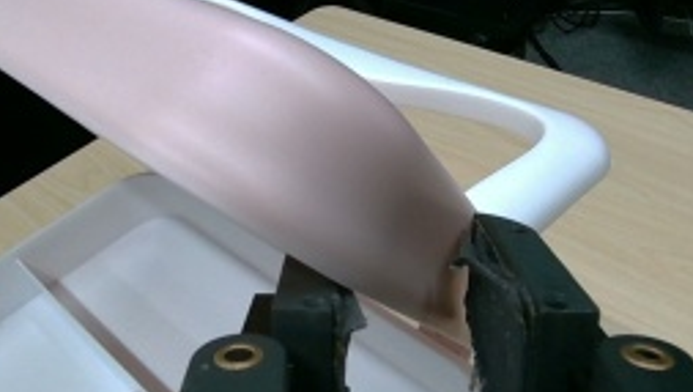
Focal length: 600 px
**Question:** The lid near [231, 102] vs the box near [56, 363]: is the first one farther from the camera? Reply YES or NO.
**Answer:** NO

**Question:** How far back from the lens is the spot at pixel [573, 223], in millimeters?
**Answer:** Around 414 mm

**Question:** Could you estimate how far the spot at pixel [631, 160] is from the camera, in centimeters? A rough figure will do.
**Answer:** Around 45 cm

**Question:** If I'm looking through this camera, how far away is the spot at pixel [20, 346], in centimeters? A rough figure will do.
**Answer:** Around 26 cm

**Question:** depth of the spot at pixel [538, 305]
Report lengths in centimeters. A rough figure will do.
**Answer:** Around 7 cm

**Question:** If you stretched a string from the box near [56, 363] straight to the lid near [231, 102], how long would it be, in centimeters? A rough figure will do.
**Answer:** Around 22 cm

